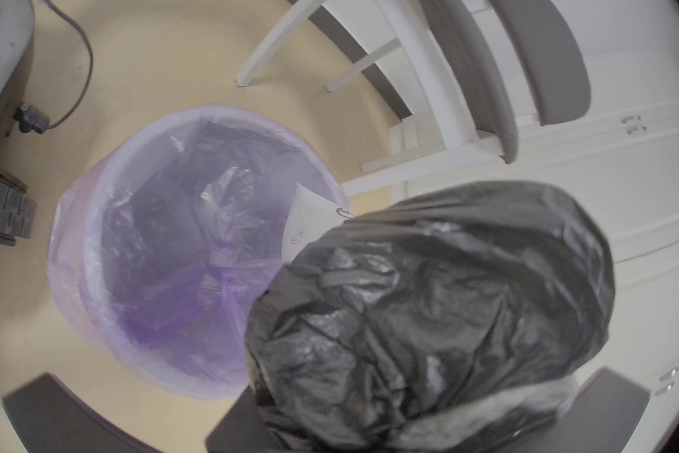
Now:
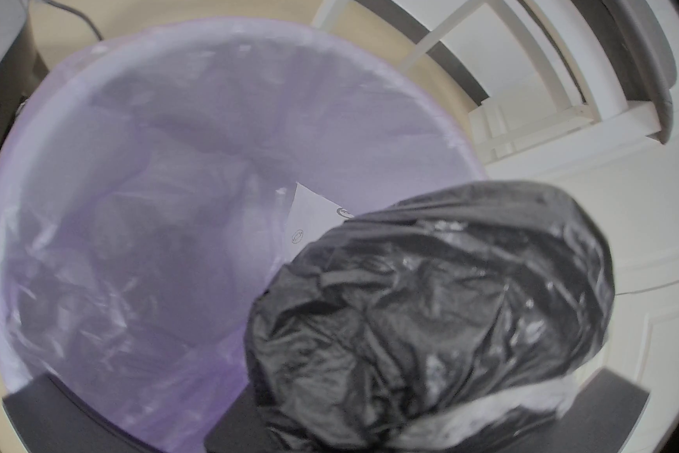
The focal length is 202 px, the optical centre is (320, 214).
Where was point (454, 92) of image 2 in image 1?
[380, 108]
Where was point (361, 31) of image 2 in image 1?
[303, 48]
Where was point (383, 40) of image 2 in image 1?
[321, 58]
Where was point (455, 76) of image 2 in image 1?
[383, 94]
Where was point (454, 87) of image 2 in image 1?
[381, 104]
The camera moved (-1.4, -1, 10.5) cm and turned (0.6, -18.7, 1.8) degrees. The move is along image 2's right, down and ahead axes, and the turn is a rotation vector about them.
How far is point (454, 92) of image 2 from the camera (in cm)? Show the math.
Match in image 1: (380, 108)
Lens distortion: too large to triangulate
Depth by eye: about 77.3 cm
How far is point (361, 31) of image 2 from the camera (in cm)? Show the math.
Match in image 1: (303, 48)
Lens distortion: too large to triangulate
Depth by eye: about 53.0 cm
